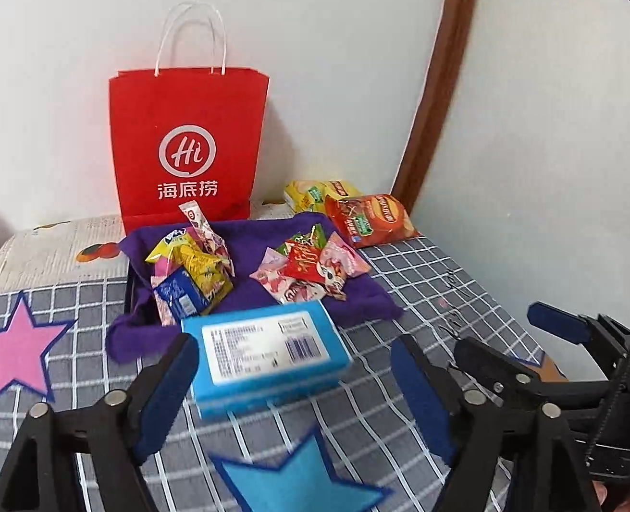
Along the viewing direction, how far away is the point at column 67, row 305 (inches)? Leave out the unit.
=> 11.4
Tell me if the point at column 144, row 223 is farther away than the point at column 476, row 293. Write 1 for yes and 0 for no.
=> 0
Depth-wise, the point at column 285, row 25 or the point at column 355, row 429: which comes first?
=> point at column 355, row 429
